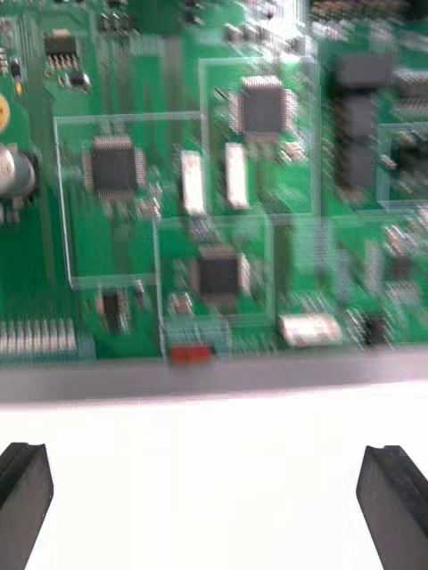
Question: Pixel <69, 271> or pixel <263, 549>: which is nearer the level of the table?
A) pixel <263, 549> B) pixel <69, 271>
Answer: A

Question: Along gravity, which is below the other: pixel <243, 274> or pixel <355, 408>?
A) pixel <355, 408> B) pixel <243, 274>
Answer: A

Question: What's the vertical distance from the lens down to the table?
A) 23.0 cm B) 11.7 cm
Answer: A

